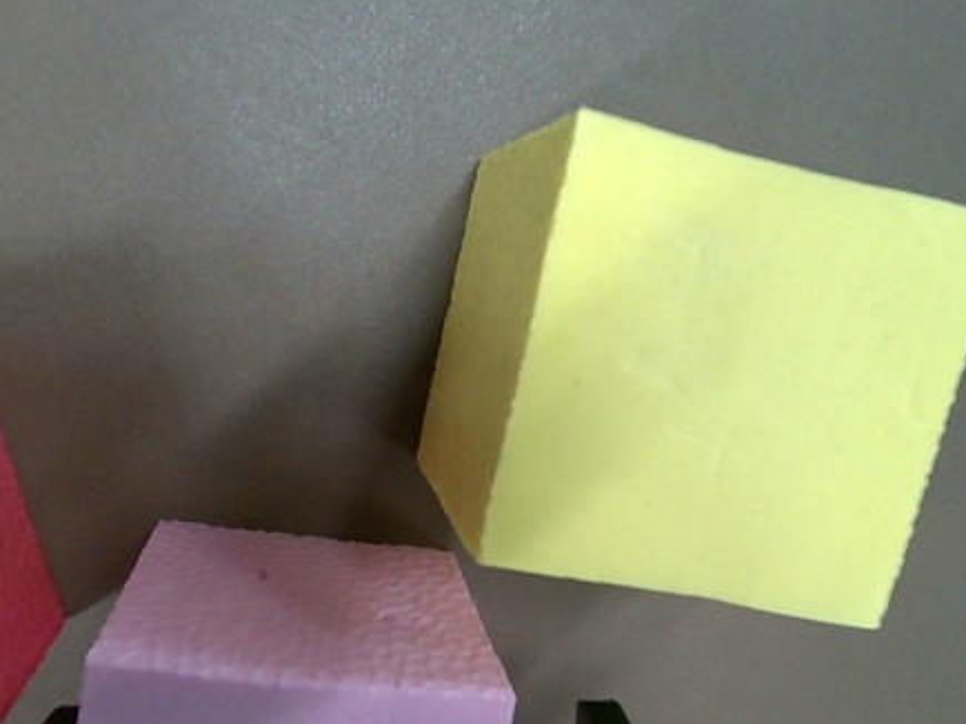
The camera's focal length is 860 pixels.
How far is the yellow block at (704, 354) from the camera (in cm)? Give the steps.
True size ≈ 5.9 cm
Edge pixels: (644, 588), (755, 158)
Apparent size = √((755 - 644)² + (588 - 158)²) = 444 px
Depth = focal length · true size / apparent size = 860 · 5.9 / 444 = 11.4 cm
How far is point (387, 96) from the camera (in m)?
0.160
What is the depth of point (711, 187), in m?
0.109
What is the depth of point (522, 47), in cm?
16.0
